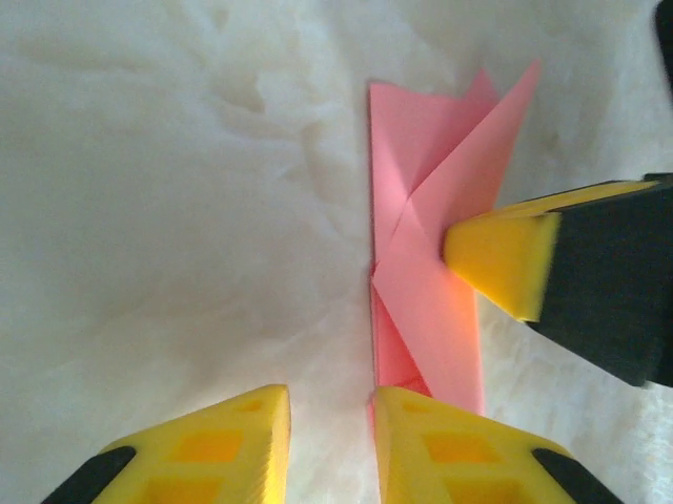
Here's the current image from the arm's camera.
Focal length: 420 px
> How far back from the lens is pixel (269, 441) in cm?
6.7 cm.
> Depth of pixel (48, 474) from the viewer in cm?
8.3 cm.
> Measure the straight-line distance from pixel (382, 204) to pixel (219, 311). Measure in cm.
6.0 cm.
> Please compare pixel (404, 435) and pixel (417, 103) and say which is nearer to the camera.
Pixel (404, 435).
> Quick one: pixel (382, 204) nearer the lens than pixel (219, 311)?
No.
> how far away is pixel (465, 90) from the camera in this shot
Measure in cm.
15.1 cm.
> Please determine how far apart pixel (269, 441) and pixel (417, 103) are. Measure in cm.
11.4 cm.
> Any idea how far pixel (465, 90) is from pixel (48, 474) in cm?
16.5 cm.
